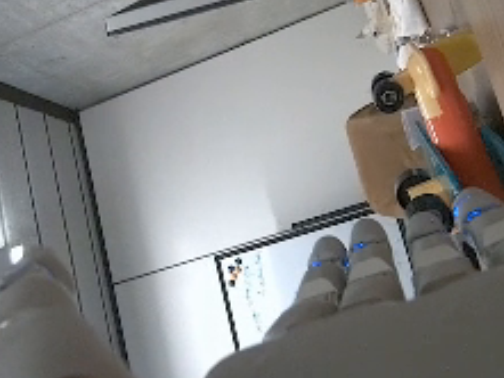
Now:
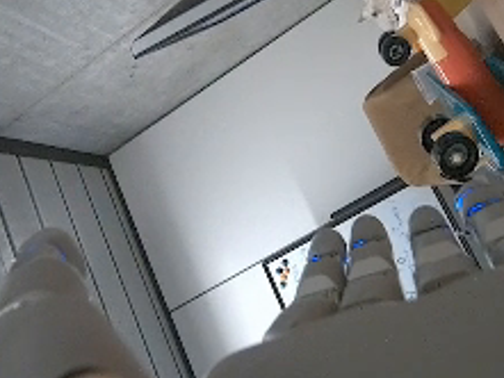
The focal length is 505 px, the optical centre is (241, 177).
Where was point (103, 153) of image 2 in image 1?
[74, 108]
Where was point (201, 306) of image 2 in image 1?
[148, 284]
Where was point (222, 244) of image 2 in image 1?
[179, 229]
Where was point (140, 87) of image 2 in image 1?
[124, 49]
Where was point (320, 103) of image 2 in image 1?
[304, 109]
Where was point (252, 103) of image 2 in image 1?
[235, 92]
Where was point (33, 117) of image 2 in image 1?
[4, 56]
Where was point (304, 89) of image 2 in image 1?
[291, 91]
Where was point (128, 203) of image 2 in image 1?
[91, 165]
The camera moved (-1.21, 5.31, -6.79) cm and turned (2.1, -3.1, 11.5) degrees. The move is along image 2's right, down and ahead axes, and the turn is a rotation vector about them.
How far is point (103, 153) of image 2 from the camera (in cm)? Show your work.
In image 1: (74, 108)
Lens distortion: small, but non-square pixels can throw off triangulation
Estimated depth ≈ 283.4 cm
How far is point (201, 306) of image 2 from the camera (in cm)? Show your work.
In image 1: (148, 284)
Lens distortion: small, but non-square pixels can throw off triangulation
Estimated depth ≈ 257.5 cm
